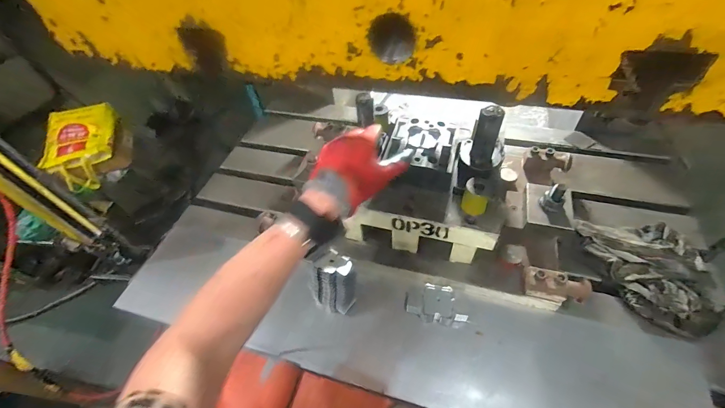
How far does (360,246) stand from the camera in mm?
637

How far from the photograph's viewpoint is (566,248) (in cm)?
63.6

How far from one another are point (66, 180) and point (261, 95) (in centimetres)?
91.5

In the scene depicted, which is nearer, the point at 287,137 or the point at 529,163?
the point at 529,163

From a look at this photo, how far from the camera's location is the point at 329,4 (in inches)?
7.92

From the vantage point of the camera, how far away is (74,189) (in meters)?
1.435

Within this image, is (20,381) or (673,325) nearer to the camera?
(673,325)

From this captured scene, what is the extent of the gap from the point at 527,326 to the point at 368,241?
30.9 centimetres

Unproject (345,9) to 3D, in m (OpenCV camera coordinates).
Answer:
(-0.011, -0.121, 0.200)

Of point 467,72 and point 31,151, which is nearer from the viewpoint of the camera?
point 467,72

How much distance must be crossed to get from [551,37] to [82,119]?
1940 mm

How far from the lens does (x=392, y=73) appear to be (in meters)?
0.224

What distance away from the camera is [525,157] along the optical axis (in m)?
0.719

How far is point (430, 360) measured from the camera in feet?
1.737

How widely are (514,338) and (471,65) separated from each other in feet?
1.569

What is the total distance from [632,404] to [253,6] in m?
0.648

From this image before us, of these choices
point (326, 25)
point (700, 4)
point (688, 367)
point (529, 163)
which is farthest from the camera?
point (529, 163)

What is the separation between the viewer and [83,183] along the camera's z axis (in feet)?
4.726

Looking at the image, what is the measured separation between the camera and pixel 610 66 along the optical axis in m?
0.182

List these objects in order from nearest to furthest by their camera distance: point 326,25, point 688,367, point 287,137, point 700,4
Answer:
point 700,4, point 326,25, point 688,367, point 287,137

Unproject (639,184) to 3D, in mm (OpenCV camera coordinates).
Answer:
(599, -42, 694)

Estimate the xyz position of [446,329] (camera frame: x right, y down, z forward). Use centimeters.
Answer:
(14.4, 21.4, 54.8)

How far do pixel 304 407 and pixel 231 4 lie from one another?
543 mm
